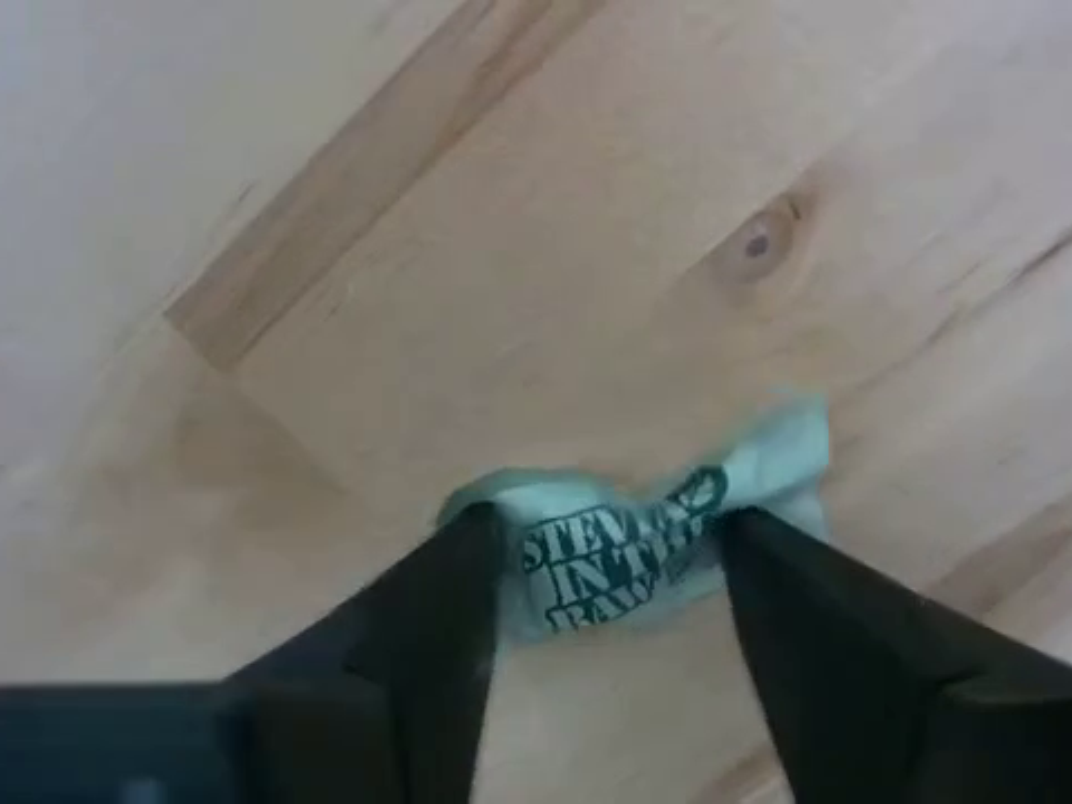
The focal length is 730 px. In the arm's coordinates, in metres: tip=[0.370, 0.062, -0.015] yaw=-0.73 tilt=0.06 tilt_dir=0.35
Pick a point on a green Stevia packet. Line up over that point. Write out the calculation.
Green Stevia packet: at (644, 543)
Going straight down, the gripper lands at: (615, 535)
Error right in the image: about 0.004 m
Error up in the image: about 0.001 m
Image right, in the arm's axes = (cos(yaw), sin(yaw)) = (cos(-0.73), sin(-0.73)) = (0.745, -0.667)
Image up, in the arm's axes = (-sin(yaw), cos(yaw)) = (0.667, 0.745)
Move = error right * image right + error up * image up = 0.004 * (0.745, -0.667) + 0.001 * (0.667, 0.745) = (0.004, -0.002) m
New position = tip + move = (0.370, 0.062) + (0.004, -0.002) = (0.374, 0.060) m
Distance to move = sqrt(0.004^2 + (-0.002)^2) = 0.004 m
Lined up to begin with (within 0.02 m)? 0.004 < 0.02, so yes
